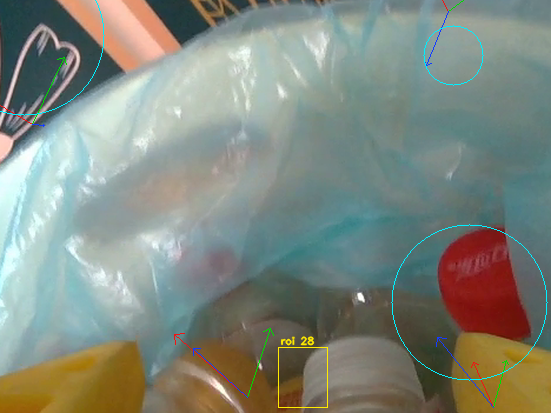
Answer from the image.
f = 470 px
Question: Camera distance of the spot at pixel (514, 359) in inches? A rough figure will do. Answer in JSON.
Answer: {"estimate_in": 3}

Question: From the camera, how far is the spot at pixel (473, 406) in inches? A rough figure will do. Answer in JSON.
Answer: {"estimate_in": 3}

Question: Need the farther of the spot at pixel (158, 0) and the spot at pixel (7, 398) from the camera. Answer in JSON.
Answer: {"estimate": "spot at pixel (158, 0)"}

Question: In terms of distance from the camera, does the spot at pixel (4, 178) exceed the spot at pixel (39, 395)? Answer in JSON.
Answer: {"estimate": true}

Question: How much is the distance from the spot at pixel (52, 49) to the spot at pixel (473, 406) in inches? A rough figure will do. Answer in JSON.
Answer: {"estimate_in": 13}

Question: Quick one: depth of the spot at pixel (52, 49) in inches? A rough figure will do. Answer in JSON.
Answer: {"estimate_in": 12}

